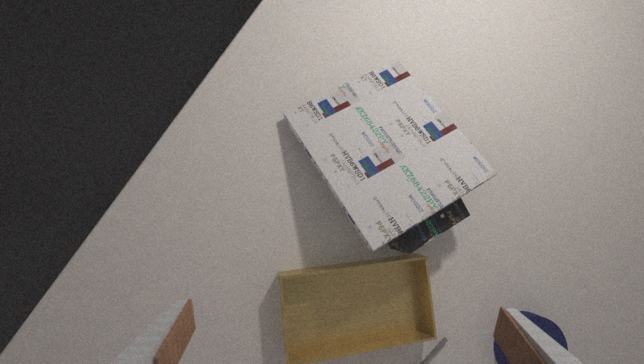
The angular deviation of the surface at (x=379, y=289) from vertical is 90 degrees.
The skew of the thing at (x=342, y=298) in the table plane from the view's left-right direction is 6 degrees.
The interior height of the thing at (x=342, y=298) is 0.021 m.
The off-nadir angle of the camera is 12 degrees.
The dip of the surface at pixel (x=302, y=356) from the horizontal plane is 90 degrees.
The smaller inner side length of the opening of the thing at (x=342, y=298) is 0.073 m.
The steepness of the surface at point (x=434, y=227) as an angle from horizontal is 0 degrees.
